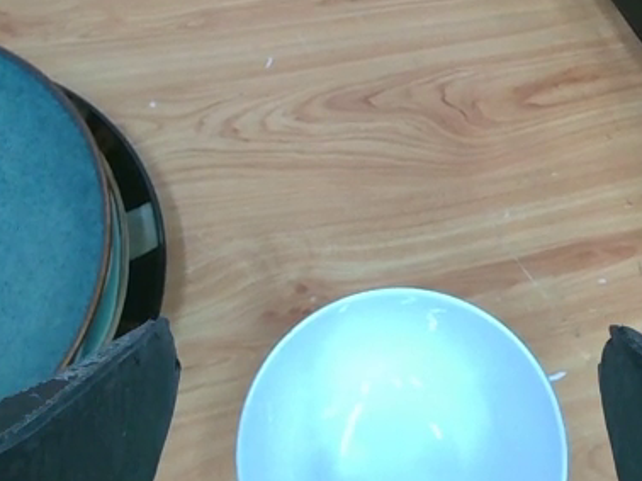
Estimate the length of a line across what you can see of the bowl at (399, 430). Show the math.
Physical span ≈ 11.6 cm
Edge pixels: (236, 459), (566, 459)
Span in the image = 566 - 236 = 330 px
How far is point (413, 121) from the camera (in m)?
0.385
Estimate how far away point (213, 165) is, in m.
0.367
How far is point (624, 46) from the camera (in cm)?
41.3
